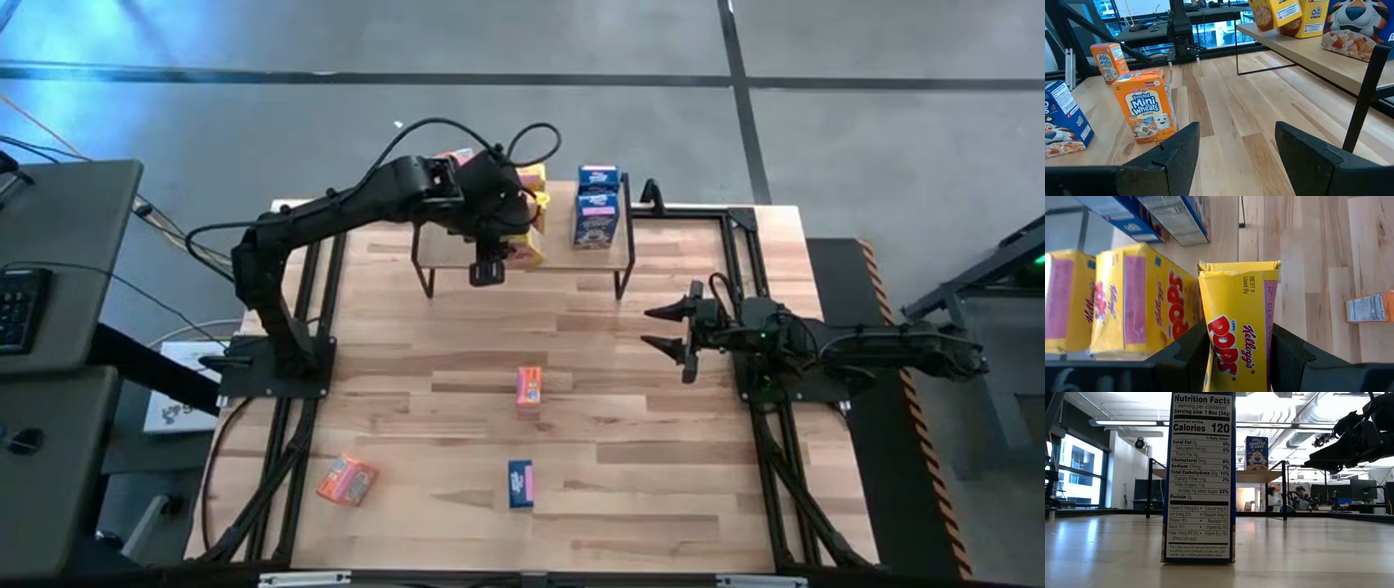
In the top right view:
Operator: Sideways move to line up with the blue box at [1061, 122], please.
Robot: 273 millimetres left
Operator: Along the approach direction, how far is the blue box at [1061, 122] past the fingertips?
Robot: 154 millimetres
